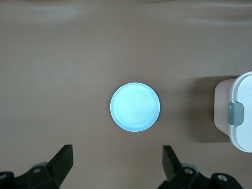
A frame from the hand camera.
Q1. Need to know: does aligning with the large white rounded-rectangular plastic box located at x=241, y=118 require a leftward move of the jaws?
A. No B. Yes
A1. A.

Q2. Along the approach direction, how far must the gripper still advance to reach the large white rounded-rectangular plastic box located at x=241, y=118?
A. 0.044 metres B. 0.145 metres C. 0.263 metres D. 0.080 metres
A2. C.

